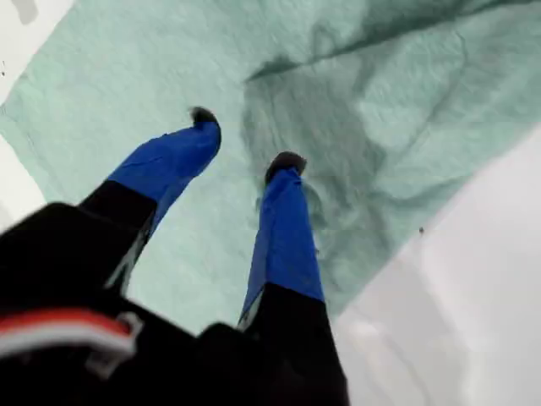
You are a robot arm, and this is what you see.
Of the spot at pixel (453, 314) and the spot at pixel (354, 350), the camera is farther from the spot at pixel (354, 350).
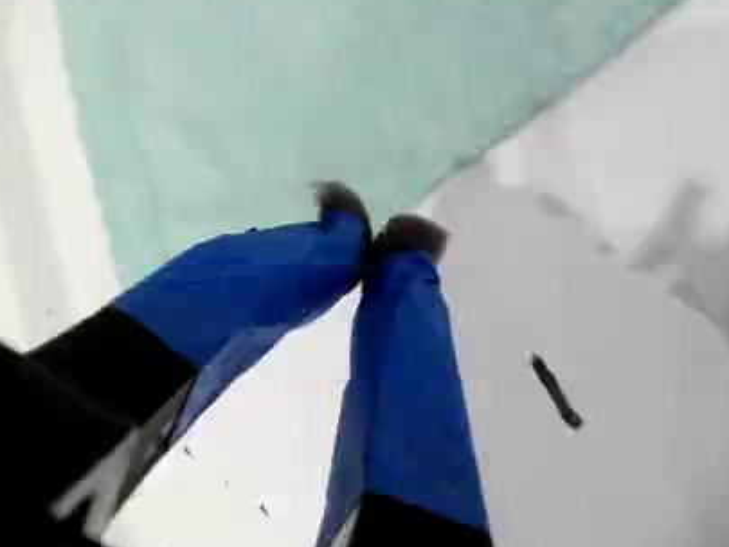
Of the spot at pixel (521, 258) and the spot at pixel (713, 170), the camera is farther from the spot at pixel (521, 258).
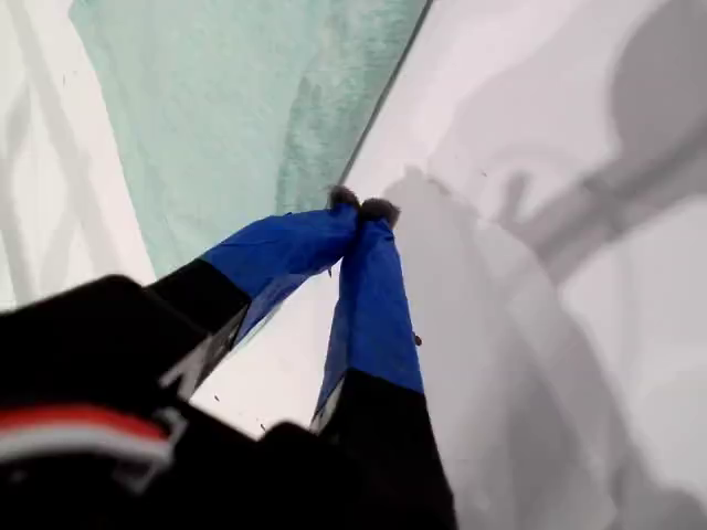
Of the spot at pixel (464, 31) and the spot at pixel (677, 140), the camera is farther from the spot at pixel (464, 31).
